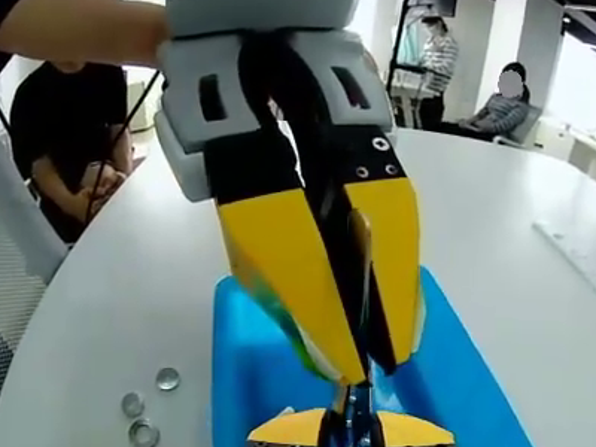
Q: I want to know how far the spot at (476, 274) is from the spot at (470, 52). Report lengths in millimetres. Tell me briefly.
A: Roughly 4511 mm in a straight line.
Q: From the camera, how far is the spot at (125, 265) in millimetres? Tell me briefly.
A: 256 mm.
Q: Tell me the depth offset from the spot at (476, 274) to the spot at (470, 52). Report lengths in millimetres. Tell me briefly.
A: By about 3156 mm.
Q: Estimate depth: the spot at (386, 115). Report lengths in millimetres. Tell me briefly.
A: 98 mm or so.
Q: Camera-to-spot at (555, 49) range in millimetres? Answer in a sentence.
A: It's about 2733 mm away.
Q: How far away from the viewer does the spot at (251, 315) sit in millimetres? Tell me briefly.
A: Roughly 171 mm from the viewpoint.
